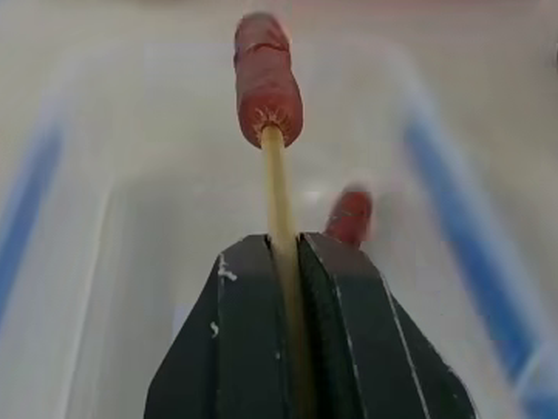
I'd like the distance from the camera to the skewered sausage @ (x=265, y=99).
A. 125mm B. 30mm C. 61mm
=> A.
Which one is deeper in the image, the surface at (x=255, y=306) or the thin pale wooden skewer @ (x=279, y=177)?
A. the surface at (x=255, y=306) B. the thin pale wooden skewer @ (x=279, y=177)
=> B.
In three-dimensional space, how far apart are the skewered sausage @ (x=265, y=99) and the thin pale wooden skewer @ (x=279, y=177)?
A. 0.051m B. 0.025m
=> B.
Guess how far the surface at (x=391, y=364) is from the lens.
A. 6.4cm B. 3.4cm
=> A.
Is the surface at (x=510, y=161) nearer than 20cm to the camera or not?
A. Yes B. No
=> B.
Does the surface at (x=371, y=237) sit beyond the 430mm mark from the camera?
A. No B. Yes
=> A.
